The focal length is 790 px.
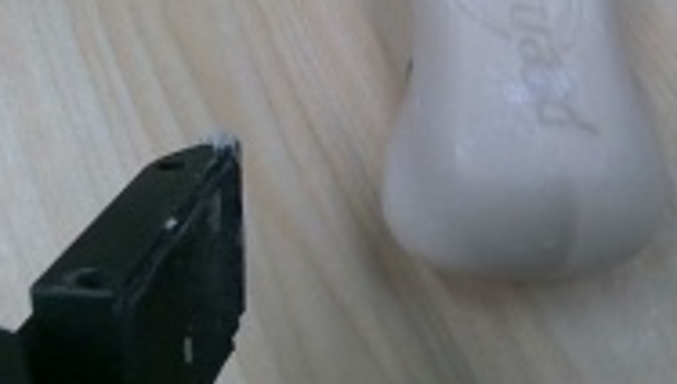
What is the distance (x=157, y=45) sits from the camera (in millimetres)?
170

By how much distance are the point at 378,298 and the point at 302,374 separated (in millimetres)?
20

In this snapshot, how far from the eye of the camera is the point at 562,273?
5.36 inches

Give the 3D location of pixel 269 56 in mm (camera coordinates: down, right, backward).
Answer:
(-29, -14, -169)

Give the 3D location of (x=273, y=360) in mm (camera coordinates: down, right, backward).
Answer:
(32, -12, -154)

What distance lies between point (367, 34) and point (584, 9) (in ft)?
0.17

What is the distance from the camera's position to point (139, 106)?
167 millimetres

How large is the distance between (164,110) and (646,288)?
10.5 cm

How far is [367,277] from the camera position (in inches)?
6.16

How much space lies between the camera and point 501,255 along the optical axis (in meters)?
0.13

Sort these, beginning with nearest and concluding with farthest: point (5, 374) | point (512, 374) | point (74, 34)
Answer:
point (5, 374) → point (512, 374) → point (74, 34)

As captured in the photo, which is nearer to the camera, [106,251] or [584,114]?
[106,251]

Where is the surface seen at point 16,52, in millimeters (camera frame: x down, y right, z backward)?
(-30, -67, -171)

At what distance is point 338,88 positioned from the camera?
0.17 metres

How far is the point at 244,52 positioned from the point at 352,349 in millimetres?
66

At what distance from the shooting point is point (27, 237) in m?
0.16

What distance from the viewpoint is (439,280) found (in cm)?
15.6

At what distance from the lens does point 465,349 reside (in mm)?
152

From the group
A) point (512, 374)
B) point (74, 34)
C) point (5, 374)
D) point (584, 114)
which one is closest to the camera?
point (5, 374)

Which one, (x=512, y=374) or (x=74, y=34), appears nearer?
(x=512, y=374)

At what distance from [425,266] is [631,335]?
1.68 inches

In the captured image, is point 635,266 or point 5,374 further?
point 635,266

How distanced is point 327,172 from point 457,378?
1.89 inches
